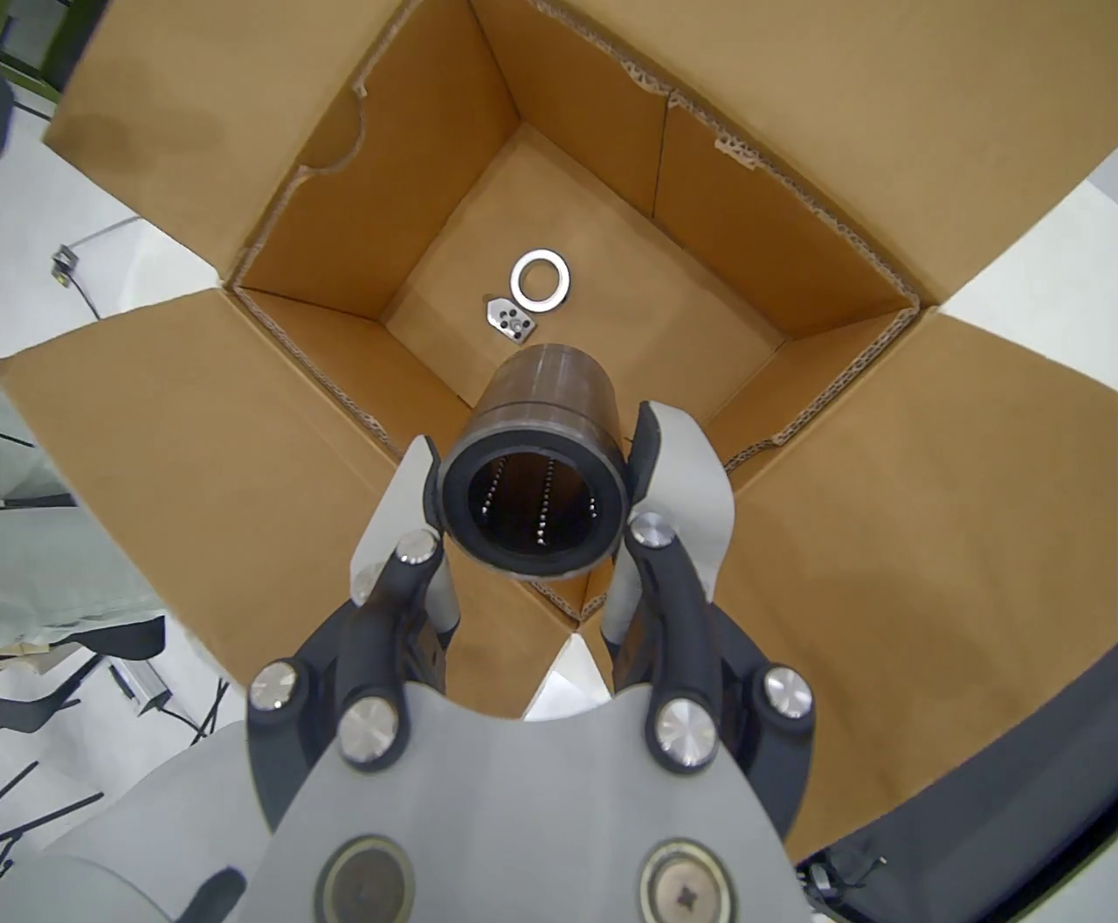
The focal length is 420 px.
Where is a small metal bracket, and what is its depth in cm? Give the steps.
Location: (508, 318)
Endpoints: (486, 303), (530, 334)
Apparent size = √((530 - 486)² + (334 - 303)²) = 54 px
Actual size ≈ 4.5 cm
Distance from the camera = focal length × actual size / apparent size = 420 × 4.5 / 54 = 35.0 cm
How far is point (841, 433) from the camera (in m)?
0.179
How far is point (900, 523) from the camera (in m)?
0.155
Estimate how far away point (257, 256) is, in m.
0.253
